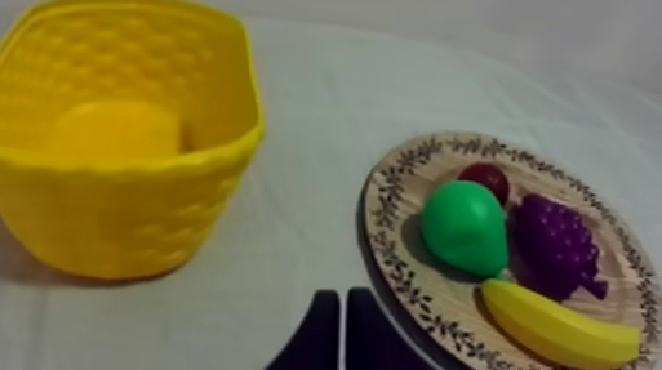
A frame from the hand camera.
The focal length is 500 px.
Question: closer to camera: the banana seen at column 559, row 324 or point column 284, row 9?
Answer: the banana seen at column 559, row 324

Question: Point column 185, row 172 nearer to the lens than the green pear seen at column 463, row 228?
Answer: yes

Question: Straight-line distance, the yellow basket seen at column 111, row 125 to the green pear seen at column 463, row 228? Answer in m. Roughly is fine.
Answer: 0.31 m

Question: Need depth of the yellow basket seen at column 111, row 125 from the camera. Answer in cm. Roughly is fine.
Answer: 42 cm

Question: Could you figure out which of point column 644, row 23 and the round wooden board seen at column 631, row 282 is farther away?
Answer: point column 644, row 23

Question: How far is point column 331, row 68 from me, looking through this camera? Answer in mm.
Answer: 601 mm

